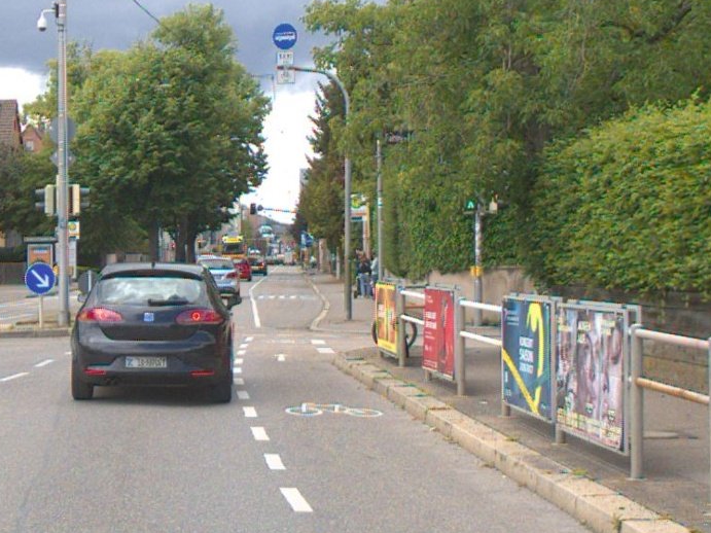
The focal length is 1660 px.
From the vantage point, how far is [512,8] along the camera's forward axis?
938 inches

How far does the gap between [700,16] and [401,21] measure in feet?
12.9

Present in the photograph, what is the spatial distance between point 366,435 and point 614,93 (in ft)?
33.0

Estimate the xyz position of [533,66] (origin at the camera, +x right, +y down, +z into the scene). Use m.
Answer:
(2.46, -2.67, 23.77)

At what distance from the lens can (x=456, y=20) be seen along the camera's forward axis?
2311cm

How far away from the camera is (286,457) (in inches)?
511

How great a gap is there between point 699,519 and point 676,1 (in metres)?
13.4

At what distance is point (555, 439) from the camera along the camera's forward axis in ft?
44.0

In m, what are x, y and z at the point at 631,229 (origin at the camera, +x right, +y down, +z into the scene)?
(3.00, -0.39, 18.83)

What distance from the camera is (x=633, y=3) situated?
21804mm

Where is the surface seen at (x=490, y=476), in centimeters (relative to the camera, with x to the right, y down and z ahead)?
(95, 145, 1222)

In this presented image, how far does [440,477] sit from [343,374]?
9938 millimetres

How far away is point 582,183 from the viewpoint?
2074 centimetres

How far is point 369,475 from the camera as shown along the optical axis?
11938 mm

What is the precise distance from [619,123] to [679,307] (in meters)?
2.47

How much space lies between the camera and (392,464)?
41.9ft

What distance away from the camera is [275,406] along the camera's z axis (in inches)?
674
